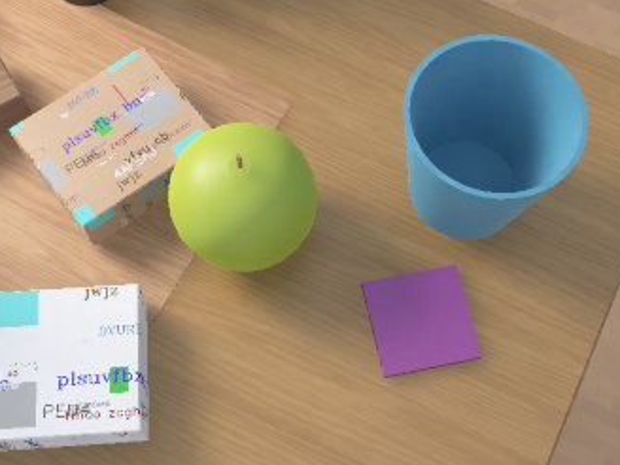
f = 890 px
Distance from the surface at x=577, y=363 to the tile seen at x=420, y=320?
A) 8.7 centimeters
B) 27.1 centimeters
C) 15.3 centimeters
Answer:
A
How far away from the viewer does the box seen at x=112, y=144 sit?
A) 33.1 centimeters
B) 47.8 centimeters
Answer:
B
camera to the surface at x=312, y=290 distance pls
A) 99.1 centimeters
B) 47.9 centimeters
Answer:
B
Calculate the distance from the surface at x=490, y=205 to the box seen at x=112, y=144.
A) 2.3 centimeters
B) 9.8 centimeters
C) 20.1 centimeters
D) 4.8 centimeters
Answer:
C
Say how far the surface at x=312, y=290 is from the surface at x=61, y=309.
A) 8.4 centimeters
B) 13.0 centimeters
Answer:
B
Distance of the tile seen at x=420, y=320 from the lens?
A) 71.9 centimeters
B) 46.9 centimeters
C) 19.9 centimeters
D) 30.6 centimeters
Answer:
B
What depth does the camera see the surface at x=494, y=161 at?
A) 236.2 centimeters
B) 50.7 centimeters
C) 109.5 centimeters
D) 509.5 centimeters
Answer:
B
